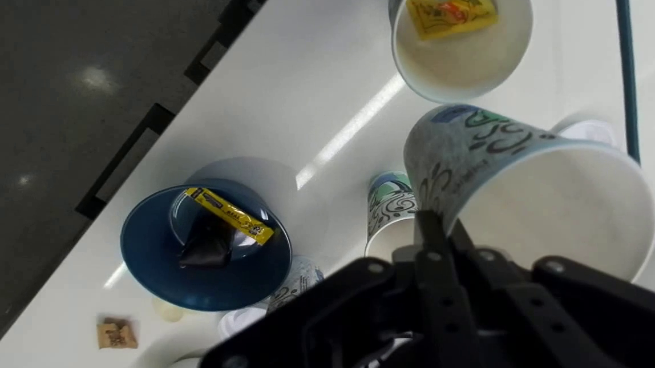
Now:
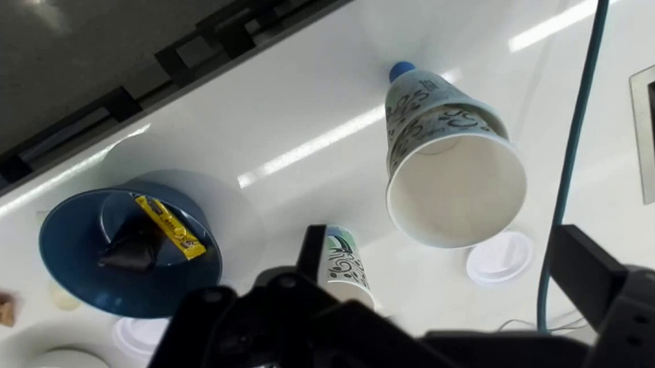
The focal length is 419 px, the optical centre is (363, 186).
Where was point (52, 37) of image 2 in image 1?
[107, 98]
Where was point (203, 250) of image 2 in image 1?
[271, 232]
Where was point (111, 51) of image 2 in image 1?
[157, 93]
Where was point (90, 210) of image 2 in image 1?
[159, 219]
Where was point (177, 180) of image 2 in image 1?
[225, 170]
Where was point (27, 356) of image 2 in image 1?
out of view
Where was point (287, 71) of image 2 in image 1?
[289, 23]
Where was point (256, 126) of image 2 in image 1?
[279, 92]
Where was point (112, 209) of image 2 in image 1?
[179, 215]
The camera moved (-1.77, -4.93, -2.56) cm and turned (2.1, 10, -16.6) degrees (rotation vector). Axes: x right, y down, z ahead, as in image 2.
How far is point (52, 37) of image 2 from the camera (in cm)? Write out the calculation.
Match in image 1: (107, 98)
Lens distortion: small
With the camera's turn undone = (107, 98) rotated by (-2.1, -10, 16.6) degrees = (38, 15)
Disparity in y = 15 - 37 = -22 px
Pixels from centre = 15 - 186 = -171 px
Depth = (focal length · move down - pixels from centre · move ahead) / disparity = (419 · (-4.93) - (-171) · (-2.56)) / (-22) = (-2065.67 - 437.76) / (-22) = -2503.43 / (-22) = 113.8 cm
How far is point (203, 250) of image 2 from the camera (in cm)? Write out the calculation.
Match in image 1: (271, 232)
Lens distortion: small
With the camera's turn undone = (271, 232) rotated by (-2.1, -10, 16.6) degrees = (178, 210)
Disparity in y = 210 - 250 = -40 px
Pixels from centre = 210 - 186 = 24 px
Depth = (focal length · move down - pixels from centre · move ahead) / disparity = (419 · (-4.93) - 24 · (-2.56)) / (-40) = (-2065.67 - (-61.44)) / (-40) = -2004.23 / (-40) = 50.1 cm
